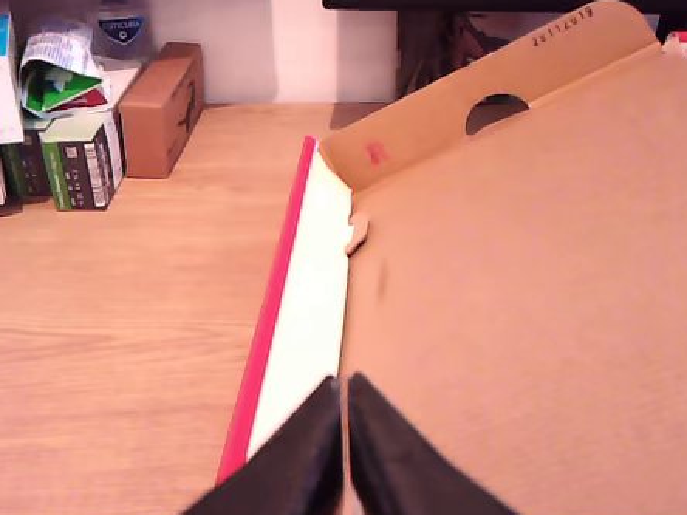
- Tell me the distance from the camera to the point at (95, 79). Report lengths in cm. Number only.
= 45.8
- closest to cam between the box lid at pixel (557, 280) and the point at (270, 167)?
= box lid at pixel (557, 280)
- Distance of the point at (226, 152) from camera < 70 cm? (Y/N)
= Y.
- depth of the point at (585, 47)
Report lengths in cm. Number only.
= 41.8
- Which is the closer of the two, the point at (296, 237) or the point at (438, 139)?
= point at (296, 237)
